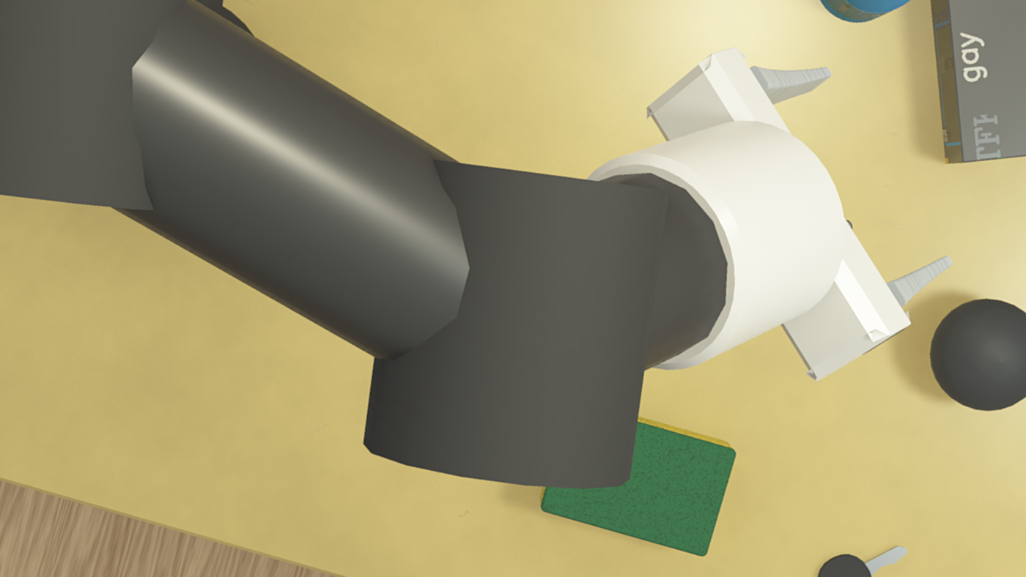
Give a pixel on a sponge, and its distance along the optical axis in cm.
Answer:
(657,490), 96.6 cm

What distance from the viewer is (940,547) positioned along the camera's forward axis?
3.282 ft

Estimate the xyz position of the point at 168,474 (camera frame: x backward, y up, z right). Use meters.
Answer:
(-0.999, -0.097, -0.180)

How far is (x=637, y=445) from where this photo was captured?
0.965 meters

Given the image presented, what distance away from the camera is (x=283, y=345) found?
99.5 centimetres

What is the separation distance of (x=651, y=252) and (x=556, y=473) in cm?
7.1

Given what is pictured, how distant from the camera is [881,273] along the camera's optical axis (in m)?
0.993

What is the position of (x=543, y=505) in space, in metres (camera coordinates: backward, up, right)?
(-0.966, -0.110, 0.015)

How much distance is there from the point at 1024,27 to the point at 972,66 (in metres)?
0.032

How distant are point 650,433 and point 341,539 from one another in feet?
0.567

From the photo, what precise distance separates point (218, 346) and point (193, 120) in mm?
493

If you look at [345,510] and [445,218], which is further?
[345,510]

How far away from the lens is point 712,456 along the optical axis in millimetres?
965

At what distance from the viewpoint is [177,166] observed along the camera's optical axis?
1.691 ft

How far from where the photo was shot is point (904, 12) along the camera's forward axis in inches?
38.81

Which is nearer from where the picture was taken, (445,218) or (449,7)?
(445,218)

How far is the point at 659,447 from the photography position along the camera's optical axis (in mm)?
965
